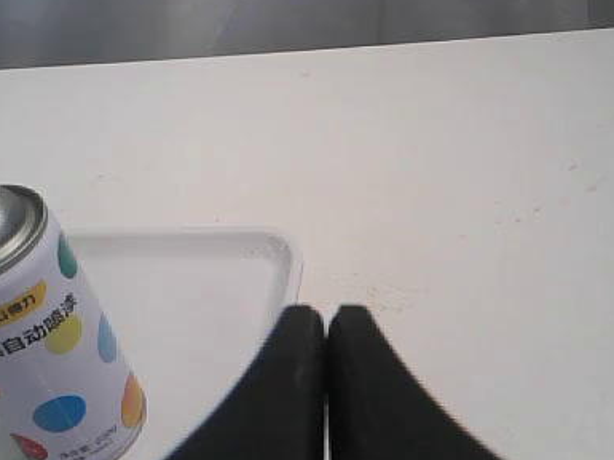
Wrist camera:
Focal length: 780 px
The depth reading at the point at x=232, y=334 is 0.431 m.
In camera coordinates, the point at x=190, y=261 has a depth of 0.478 m.
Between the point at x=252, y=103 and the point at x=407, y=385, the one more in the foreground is the point at x=407, y=385.
